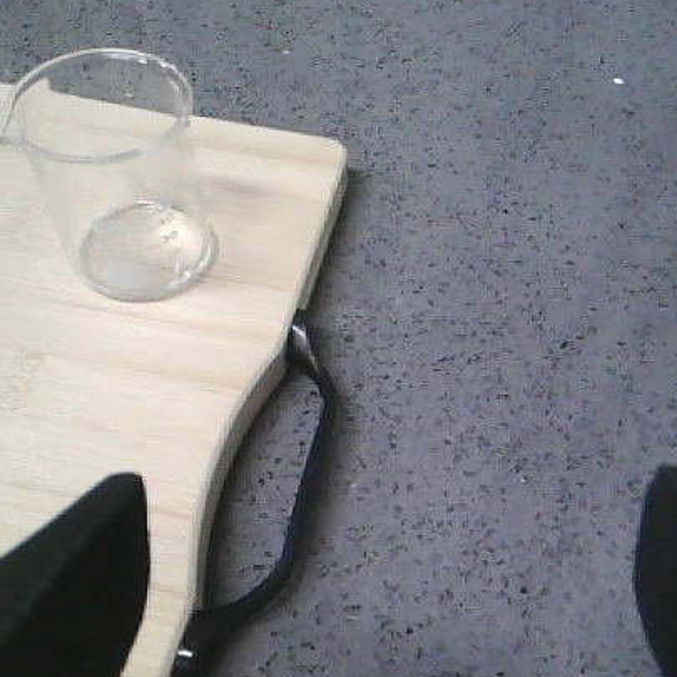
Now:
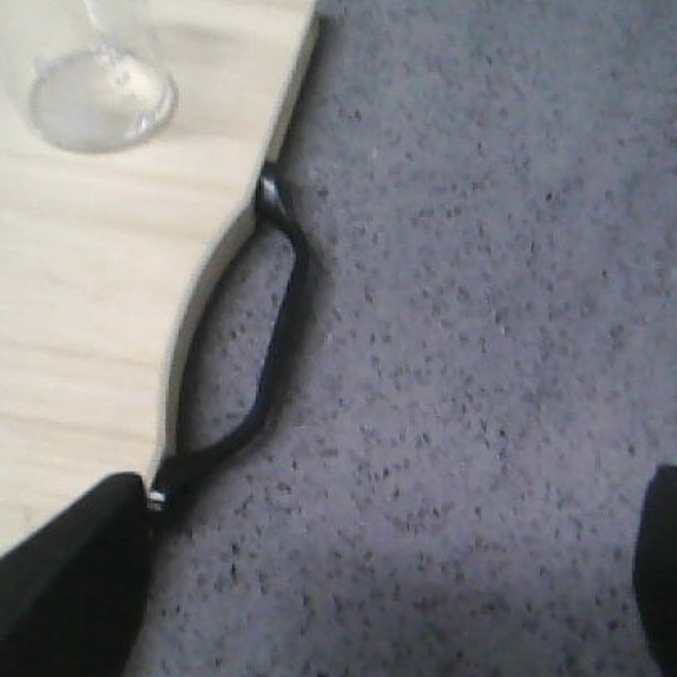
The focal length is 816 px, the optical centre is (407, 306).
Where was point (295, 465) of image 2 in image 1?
[319, 621]
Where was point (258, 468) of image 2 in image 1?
[282, 624]
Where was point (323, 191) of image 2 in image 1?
[350, 337]
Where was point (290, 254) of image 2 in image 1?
[317, 401]
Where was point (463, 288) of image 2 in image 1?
[483, 436]
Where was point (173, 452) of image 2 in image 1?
[200, 606]
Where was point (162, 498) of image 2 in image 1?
[190, 655]
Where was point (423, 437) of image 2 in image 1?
[446, 593]
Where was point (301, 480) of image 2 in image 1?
[325, 637]
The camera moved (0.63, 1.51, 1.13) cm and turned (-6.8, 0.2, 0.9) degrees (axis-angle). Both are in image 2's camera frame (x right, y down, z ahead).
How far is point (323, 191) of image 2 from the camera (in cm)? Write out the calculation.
In image 1: (350, 337)
Lens distortion: small
Without the rotation = (350, 337) rotated by (6.8, -0.2, -0.9) degrees = (347, 241)
Disparity in y = 241 - 191 = 50 px
Pixels from centre = 241 - 306 = -65 px
Depth = (focal length · move down - pixels from centre · move ahead) / disparity = (816 · 1.51 - (-65) · 1.13) / 50 = (1232.16 - (-73.45)) / 50 = 1305.61 / 50 = 26.1 cm
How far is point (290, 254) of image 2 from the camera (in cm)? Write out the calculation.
In image 1: (317, 401)
Lens distortion: small
Without the rotation = (317, 401) rotated by (6.8, -0.2, -0.9) degrees = (315, 305)
Disparity in y = 305 - 254 = 51 px
Pixels from centre = 305 - 306 = -1 px
Depth = (focal length · move down - pixels from centre · move ahead) / disparity = (816 · 1.51 - (-1) · 1.13) / 51 = (1232.16 - (-1.13)) / 51 = 1233.29 / 51 = 24.2 cm
